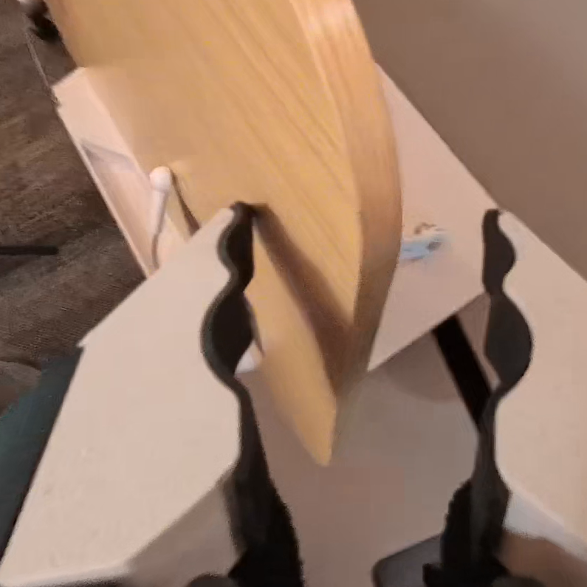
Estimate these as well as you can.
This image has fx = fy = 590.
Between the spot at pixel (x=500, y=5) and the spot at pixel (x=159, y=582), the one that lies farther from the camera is the spot at pixel (x=500, y=5).
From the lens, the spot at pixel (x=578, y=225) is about 0.374 m away.
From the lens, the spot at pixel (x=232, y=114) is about 0.131 m away.
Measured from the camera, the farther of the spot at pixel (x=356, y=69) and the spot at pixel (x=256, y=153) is the spot at pixel (x=256, y=153).
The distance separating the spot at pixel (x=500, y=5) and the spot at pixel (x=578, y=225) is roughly 0.192 m.
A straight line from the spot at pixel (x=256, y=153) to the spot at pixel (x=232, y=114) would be 0.011 m long.
